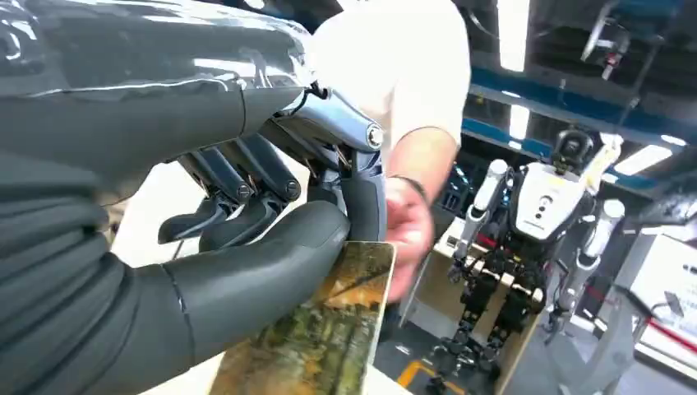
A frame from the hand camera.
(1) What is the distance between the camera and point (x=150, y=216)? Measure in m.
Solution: Depth: 0.519 meters.
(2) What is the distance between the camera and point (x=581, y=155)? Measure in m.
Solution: Depth: 1.787 meters.
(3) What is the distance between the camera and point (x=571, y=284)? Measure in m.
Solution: Depth: 1.718 meters.
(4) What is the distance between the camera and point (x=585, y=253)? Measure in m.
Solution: Depth: 1.685 meters.
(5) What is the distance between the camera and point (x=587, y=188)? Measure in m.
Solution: Depth: 1.687 meters.
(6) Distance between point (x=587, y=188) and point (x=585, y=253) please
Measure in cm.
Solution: About 30.6 centimeters apart.
